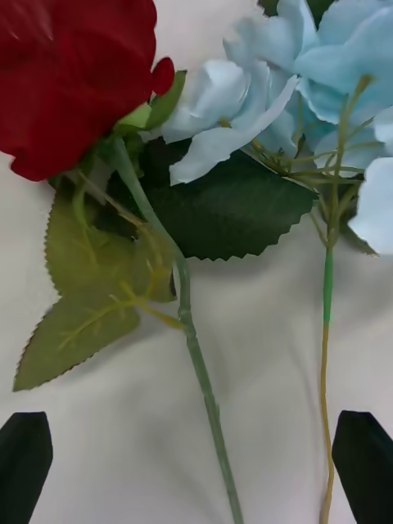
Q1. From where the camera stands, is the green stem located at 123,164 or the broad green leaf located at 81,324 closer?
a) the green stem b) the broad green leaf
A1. a

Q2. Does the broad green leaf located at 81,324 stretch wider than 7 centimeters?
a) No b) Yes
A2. a

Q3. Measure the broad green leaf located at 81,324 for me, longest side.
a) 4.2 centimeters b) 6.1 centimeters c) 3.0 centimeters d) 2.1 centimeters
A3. b

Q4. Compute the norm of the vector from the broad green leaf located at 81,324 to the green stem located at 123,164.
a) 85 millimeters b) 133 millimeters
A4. a

